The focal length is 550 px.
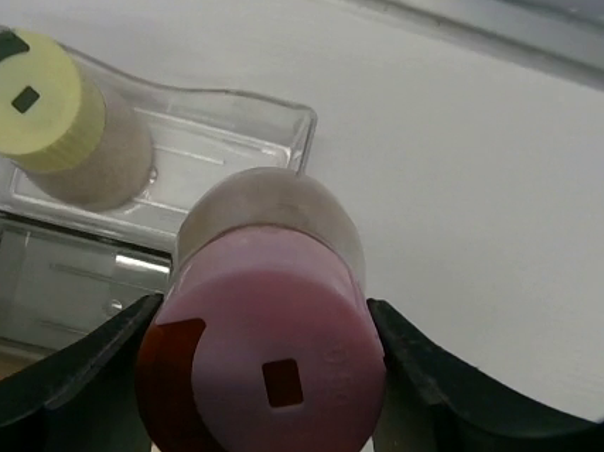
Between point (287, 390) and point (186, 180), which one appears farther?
point (186, 180)

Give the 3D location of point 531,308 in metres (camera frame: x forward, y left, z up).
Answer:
(0.329, -0.136, -0.049)

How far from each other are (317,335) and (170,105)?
24.7cm

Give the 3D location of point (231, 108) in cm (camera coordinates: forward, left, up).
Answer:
(31.9, 4.1, 6.8)

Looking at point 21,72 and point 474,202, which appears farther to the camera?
point 474,202

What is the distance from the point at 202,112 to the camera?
1.041 ft

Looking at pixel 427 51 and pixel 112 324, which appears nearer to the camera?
pixel 112 324

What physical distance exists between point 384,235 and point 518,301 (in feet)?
0.29

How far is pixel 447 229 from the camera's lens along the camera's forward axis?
0.33 metres

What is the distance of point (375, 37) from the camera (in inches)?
13.05

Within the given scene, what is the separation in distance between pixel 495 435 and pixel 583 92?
342 millimetres

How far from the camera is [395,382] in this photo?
0.10 metres

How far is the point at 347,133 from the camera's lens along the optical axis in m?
0.33

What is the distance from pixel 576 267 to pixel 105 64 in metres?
0.30

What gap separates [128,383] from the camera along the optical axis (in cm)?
10.8

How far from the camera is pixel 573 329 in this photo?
1.084ft

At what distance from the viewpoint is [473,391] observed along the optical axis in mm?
83
